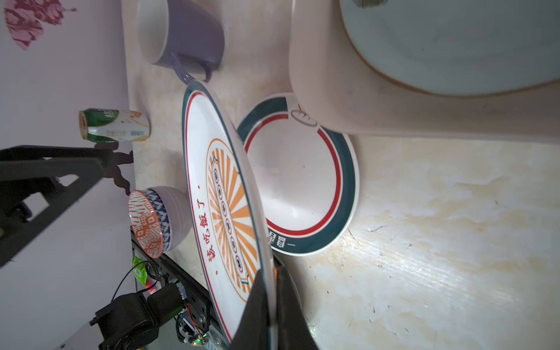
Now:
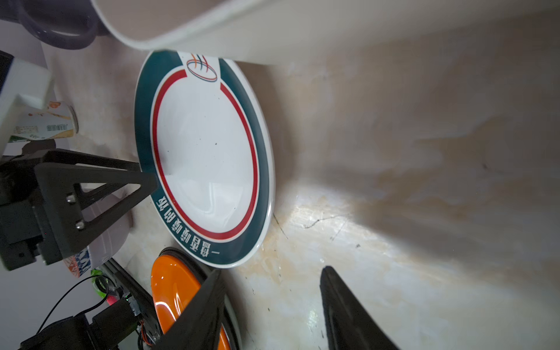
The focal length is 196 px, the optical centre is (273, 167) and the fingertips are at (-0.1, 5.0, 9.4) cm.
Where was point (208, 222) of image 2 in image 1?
[284, 222]
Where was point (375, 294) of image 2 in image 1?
[421, 278]
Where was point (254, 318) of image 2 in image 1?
[312, 299]
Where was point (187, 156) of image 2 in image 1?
[275, 172]
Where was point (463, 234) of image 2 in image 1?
[482, 241]
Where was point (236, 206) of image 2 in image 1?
[314, 212]
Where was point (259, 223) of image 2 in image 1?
[338, 225]
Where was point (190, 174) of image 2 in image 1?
[275, 185]
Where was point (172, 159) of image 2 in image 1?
[259, 173]
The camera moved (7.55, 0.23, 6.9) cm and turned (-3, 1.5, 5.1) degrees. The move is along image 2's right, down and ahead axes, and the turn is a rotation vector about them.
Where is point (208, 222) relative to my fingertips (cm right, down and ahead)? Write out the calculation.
Match in image 1: (284, 222)
Lens distortion: small
With the camera's turn undone = (284, 222) rotated by (3, -1.5, -5.1) degrees = (283, 210)
Parallax in x = 283 - 208 = 75 px
Pixels from centre = 283 - 273 = 10 px
Depth = (focal length * move right - pixels from centre * move ahead) / parallax = (196 * 7.55 - 10 * 6.9) / 75 = (1479.8 - 69) / 75 = 1410.8 / 75 = 18.8 cm
Right of the camera: about -6.2 cm
Down from the camera: about 4.9 cm
From the fingertips = (right, down, depth) - fingertips = (-6.2, 4.9, 18.8) - (-0.1, 5.0, 9.4) = (-6.1, -0.1, 9.4) cm
Between the fingers? no
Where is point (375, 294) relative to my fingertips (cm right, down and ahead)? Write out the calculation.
Match in image 1: (421, 278)
Lens distortion: small
With the camera's turn undone = (421, 278) rotated by (3, -1.5, -5.1) degrees = (418, 250)
Parallax in y = 250 - 294 = -44 px
Pixels from centre = 250 - 167 = 83 px
Depth = (focal length * move down - pixels from centre * move ahead) / parallax = (196 * 0.23 - 83 * 6.9) / (-44) = (45.08 - 572.7) / (-44) = -527.62 / (-44) = 12.0 cm
Right of the camera: about 6.3 cm
Down from the camera: about 7.3 cm
From the fingertips = (right, down, depth) - fingertips = (6.3, 7.3, 12.0) - (-0.1, 5.0, 9.4) = (6.4, 2.3, 2.6) cm
Between the fingers? no
